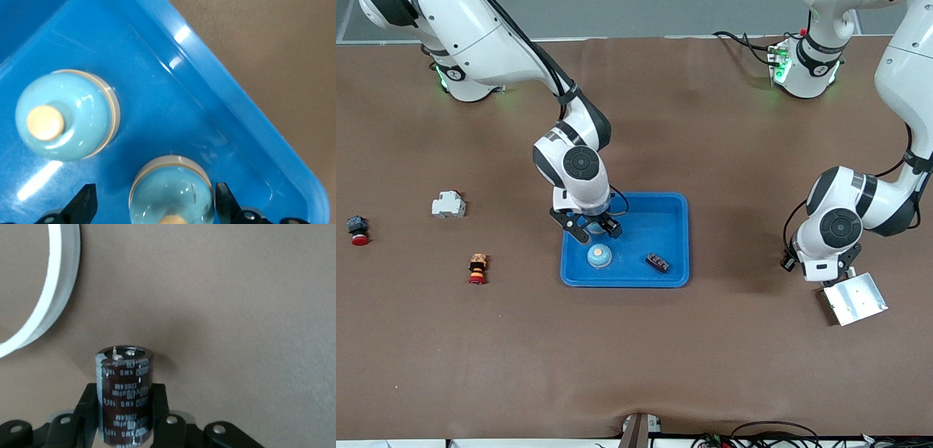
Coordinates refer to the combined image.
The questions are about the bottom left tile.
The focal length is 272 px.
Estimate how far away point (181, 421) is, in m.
0.117
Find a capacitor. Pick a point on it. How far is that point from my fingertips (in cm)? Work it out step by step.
Where the fingertips would meet: at (125, 408), depth ≈ 16.4 cm
Capacitor: at (123, 395), depth ≈ 13.5 cm
Ahead = object depth − fingertip depth = 13.5 − 16.4 = -2.9 cm
Right of the fingertips ≈ 0.1 cm
Down from the fingertips ≈ -1.7 cm
Distance = √(ahead² + right² + down²) = √((-2.9)² + 0.1² + (-1.7)²) = 3.4 cm
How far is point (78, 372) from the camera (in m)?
0.187
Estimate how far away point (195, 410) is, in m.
0.172
